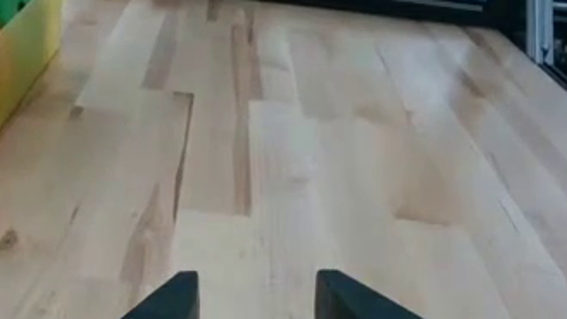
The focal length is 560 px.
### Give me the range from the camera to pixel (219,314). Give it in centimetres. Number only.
25.1

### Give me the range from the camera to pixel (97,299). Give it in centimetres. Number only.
24.4

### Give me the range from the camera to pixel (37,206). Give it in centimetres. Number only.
29.1

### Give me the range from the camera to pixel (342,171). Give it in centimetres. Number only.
37.9

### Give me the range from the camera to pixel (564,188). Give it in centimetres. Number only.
41.3

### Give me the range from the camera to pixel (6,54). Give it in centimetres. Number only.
33.8

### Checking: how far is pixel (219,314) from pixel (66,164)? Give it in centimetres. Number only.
14.7

